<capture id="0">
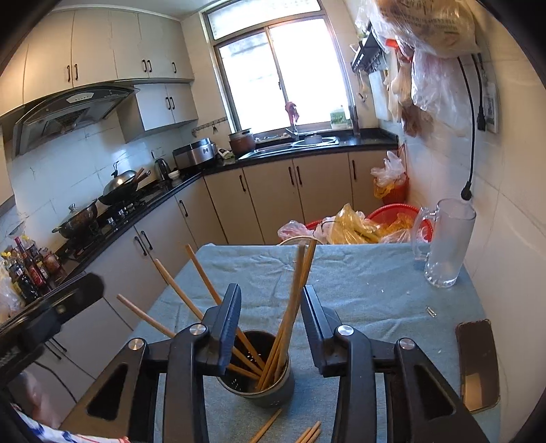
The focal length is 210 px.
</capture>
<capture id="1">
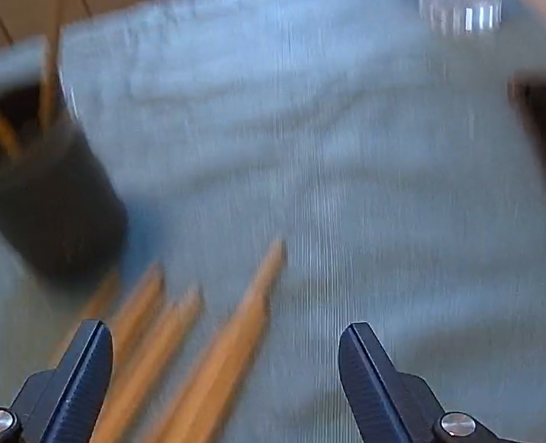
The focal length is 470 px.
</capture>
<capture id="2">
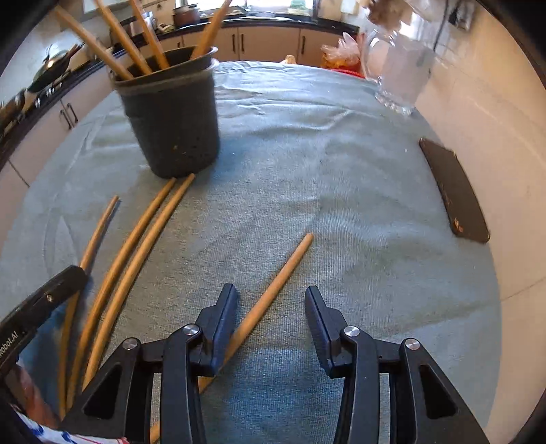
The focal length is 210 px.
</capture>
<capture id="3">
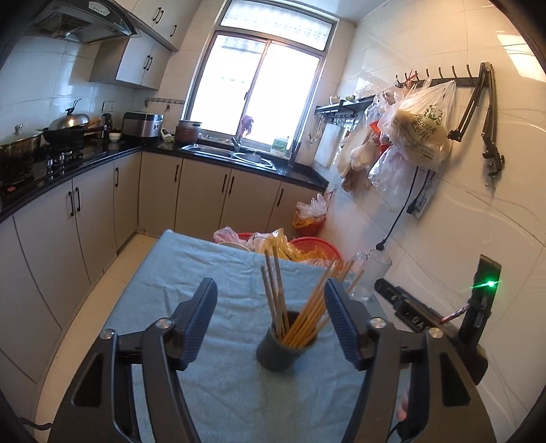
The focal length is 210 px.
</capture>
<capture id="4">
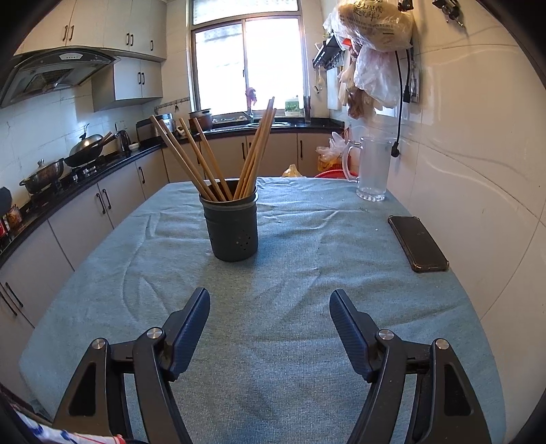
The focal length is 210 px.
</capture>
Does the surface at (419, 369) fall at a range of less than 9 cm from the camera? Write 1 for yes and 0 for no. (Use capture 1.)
0

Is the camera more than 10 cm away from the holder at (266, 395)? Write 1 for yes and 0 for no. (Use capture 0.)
1

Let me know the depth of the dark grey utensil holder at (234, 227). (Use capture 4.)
Somewhere near 27.5 cm.

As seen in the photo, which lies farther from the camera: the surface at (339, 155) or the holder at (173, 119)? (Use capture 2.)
Looks like the surface at (339, 155).

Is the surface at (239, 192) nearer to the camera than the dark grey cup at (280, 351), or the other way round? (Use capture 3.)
The nearer one is the dark grey cup at (280, 351).

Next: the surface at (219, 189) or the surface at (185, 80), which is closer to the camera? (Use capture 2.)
Looks like the surface at (185, 80).

